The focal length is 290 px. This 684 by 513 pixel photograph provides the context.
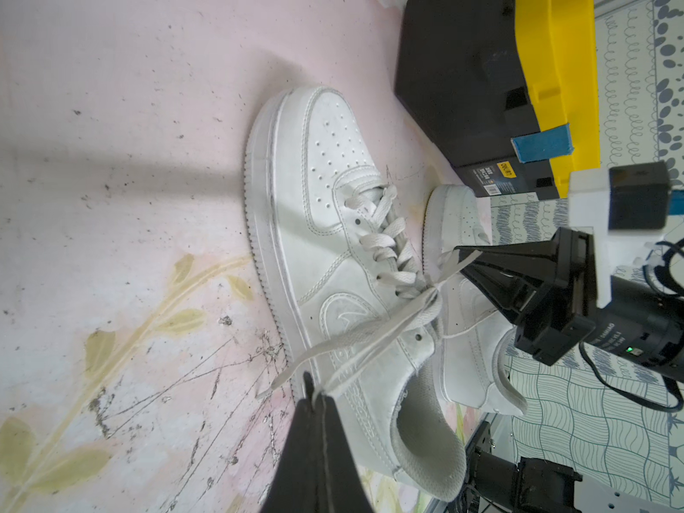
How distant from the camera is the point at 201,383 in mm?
180

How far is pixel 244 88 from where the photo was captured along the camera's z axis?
0.205 m

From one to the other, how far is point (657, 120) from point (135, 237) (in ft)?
2.789

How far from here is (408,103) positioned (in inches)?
14.91

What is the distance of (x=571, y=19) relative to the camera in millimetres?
264

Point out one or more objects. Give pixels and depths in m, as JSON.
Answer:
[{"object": "knot", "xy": [433, 289], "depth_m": 0.195}]

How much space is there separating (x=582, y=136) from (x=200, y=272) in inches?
18.51

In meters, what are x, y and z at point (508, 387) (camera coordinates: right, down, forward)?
(0.192, 0.142, 0.362)

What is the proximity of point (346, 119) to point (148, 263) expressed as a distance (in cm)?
16.1

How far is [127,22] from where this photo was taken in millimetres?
148

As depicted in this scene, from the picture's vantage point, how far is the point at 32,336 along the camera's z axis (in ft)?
0.391

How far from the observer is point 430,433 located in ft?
0.714

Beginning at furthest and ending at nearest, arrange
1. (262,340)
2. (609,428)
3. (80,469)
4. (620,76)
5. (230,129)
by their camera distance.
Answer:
1. (609,428)
2. (620,76)
3. (262,340)
4. (230,129)
5. (80,469)

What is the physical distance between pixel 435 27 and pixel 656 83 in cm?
52.8

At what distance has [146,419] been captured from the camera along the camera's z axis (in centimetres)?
15.6

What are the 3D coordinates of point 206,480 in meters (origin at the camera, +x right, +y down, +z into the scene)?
(-0.088, 0.135, 0.182)

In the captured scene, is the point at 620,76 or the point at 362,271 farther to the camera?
the point at 620,76

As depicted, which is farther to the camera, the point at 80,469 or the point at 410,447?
the point at 410,447
